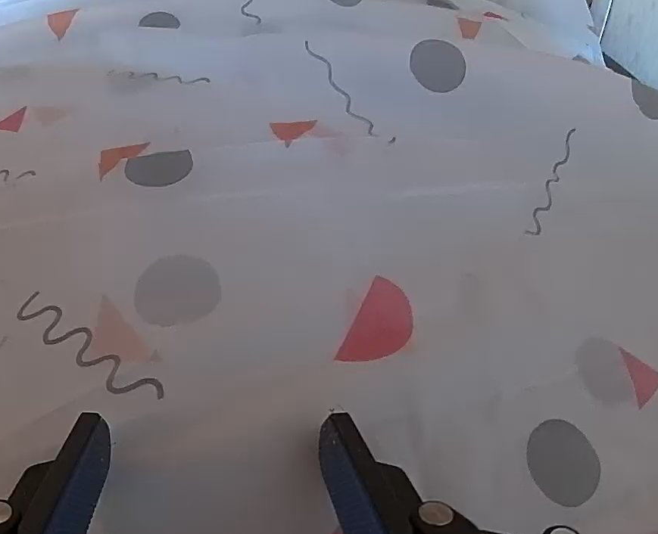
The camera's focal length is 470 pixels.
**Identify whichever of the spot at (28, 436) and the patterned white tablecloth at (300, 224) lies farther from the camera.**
the patterned white tablecloth at (300, 224)

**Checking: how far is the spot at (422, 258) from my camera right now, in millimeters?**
approximately 174 millimetres

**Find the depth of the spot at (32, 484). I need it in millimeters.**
approximately 69 millimetres

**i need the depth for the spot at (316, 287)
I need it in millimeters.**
approximately 159 millimetres

